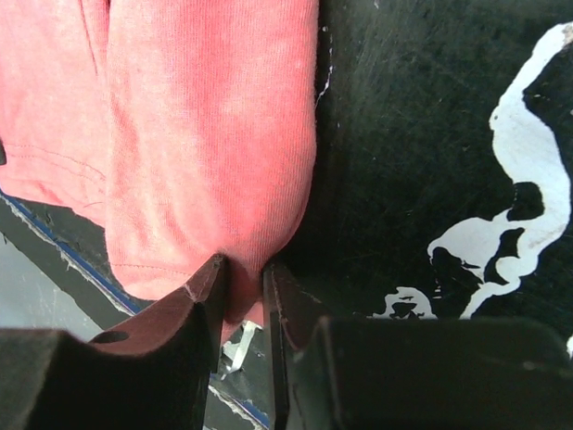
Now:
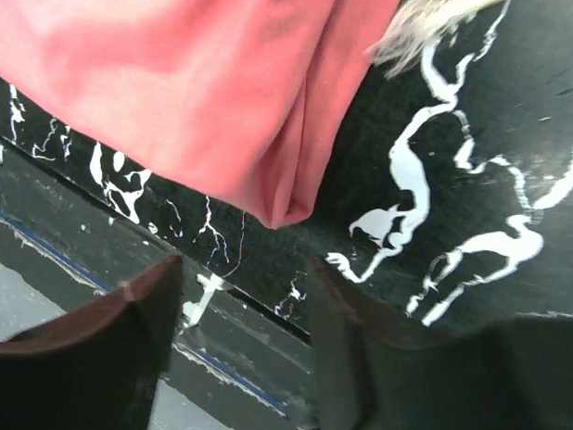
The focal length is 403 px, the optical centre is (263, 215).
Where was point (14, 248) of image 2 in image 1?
[63, 271]
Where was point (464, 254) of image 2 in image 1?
out of view
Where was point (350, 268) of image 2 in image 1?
[433, 311]
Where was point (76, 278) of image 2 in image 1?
[116, 305]
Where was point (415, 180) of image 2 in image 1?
[542, 164]
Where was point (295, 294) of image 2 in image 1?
hidden
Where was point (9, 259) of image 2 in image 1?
[62, 281]
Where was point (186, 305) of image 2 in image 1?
[227, 345]
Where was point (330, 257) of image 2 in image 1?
[400, 293]
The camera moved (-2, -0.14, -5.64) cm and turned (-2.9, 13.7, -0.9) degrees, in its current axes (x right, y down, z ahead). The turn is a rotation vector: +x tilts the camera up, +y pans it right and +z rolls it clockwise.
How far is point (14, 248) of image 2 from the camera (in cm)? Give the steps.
Same point in image 1: (63, 271)
Lens distortion: small
With the camera's turn undone = (63, 271) rotated by (2.9, -13.7, 0.9) degrees = (-75, 253)
Disparity in x = -75 − 14 = -89 px
Pixels from centre = -75 − 263 = -338 px
Depth = (focal length × move right − pixels from centre × move ahead) ÷ disparity = (403 × (-2) − (-338) × (-5.64)) ÷ (-89) = (-806 − 1906.32) ÷ (-89) = -2712.32 ÷ (-89) = 30.5 cm
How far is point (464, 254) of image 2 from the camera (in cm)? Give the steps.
Same point in image 1: out of view, so can't triangulate
Depth ≈ 15.9 cm
